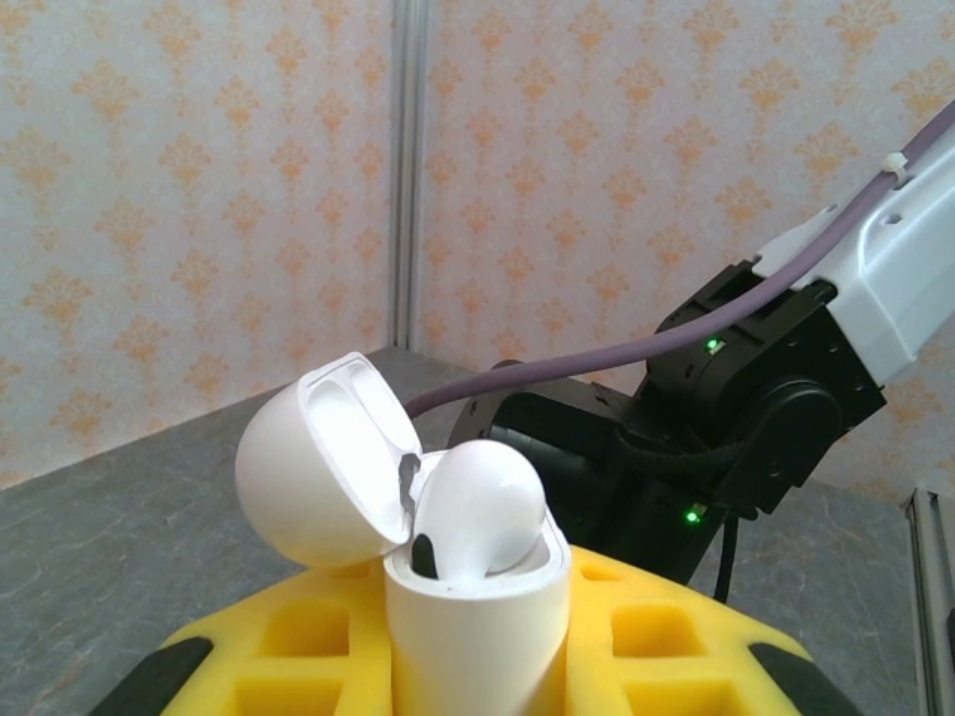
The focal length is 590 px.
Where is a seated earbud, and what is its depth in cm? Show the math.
Position in the image: (478, 509)
Edges: (449, 451), (508, 568)
Span in the image = sqrt((508 - 449)**2 + (568 - 451)**2) = 131 px
Physical span ~ 1.5 cm
Distance = focal length * physical span / span in the image = 590 * 1.5 / 131 = 6.8 cm
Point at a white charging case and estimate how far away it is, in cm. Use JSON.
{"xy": [478, 603], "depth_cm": 5.6}
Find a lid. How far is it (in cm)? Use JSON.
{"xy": [323, 461], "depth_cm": 5.5}
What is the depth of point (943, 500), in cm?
62.6
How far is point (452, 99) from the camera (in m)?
0.84
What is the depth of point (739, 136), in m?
0.66
